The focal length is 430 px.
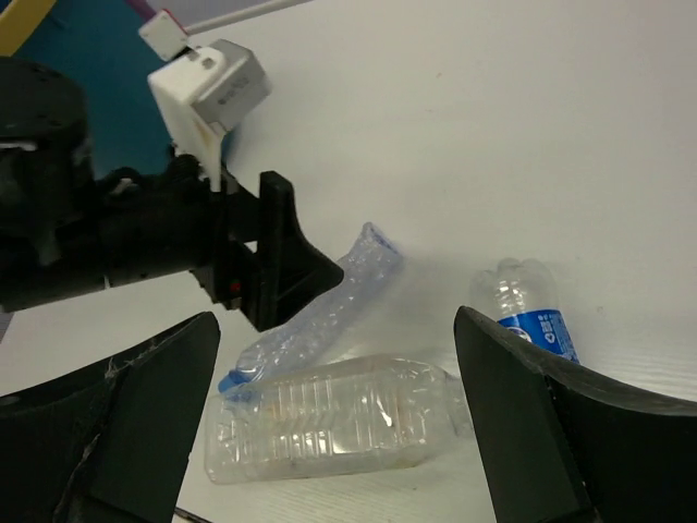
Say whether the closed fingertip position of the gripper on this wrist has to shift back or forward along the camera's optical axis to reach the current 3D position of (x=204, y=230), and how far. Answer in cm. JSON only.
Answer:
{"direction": "forward", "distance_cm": 10.5}

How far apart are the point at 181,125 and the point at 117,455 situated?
192 millimetres

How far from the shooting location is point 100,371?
9.3 centimetres

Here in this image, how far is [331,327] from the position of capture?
1.372 feet

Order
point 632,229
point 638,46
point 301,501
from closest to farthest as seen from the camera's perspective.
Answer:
point 632,229 < point 301,501 < point 638,46

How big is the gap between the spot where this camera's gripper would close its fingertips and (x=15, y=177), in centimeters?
13.9

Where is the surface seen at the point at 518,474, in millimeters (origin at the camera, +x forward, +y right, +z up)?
(94, 37, -46)

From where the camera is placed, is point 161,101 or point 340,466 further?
point 340,466

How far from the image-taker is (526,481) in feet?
0.294

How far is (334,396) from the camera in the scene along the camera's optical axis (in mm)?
319

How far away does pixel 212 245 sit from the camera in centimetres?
25.5

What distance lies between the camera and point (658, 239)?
330 millimetres

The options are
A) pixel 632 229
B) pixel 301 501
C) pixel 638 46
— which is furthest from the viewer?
pixel 638 46

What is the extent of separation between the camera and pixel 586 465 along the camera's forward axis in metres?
0.067

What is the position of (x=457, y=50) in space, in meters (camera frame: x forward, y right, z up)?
(0.488, 0.123, 0.244)

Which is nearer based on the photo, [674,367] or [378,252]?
[674,367]

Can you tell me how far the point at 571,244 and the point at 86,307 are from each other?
23.71 inches

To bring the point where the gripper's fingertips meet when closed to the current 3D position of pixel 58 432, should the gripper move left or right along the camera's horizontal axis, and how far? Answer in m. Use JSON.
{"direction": "left", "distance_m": 0.042}

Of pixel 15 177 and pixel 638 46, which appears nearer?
pixel 15 177

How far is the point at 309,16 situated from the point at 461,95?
0.309 meters

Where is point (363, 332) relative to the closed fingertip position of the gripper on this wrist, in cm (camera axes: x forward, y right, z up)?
(25.4, 1.7, -4.4)

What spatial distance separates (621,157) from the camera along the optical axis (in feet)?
1.200

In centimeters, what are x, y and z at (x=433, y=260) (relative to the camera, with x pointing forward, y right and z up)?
(40.1, 7.7, 0.3)

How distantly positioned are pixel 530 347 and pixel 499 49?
455mm

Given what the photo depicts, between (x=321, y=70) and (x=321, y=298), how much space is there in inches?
12.88

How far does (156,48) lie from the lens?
226mm

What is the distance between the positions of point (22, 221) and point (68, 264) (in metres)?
0.037
